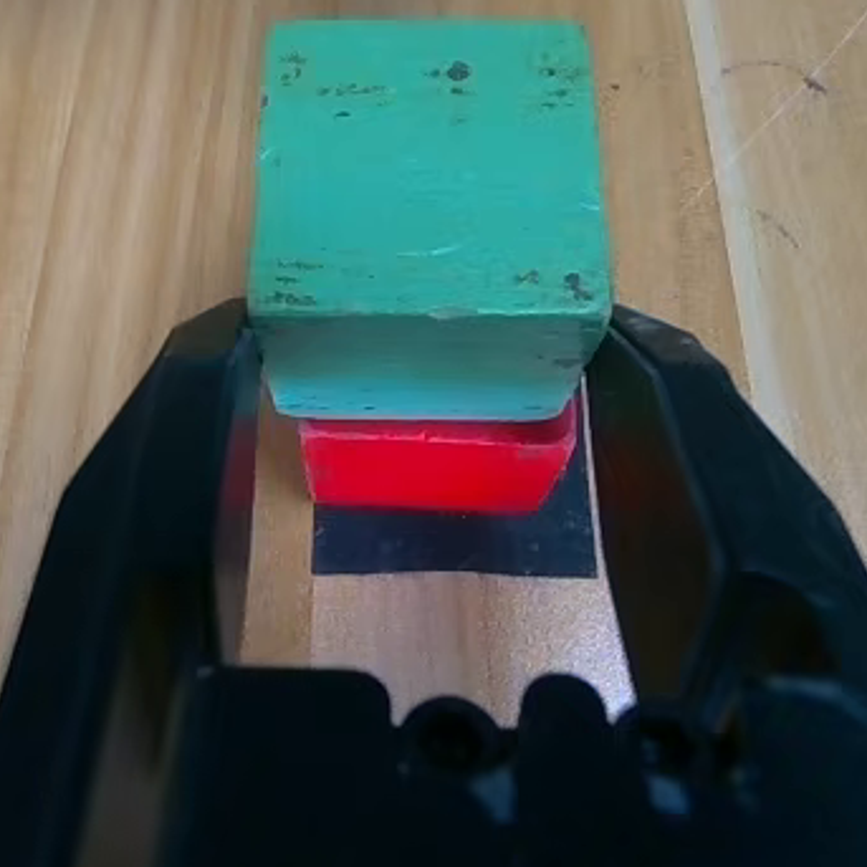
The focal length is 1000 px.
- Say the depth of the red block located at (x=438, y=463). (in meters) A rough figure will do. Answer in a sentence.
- The z-distance from the camera to the red block located at (x=438, y=463) is 0.15 meters.
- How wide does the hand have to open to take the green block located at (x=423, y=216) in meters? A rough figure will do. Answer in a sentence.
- The span of the green block located at (x=423, y=216) from edge to edge is 0.04 meters.
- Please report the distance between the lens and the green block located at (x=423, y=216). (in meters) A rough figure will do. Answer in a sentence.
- The green block located at (x=423, y=216) is at a depth of 0.11 meters.
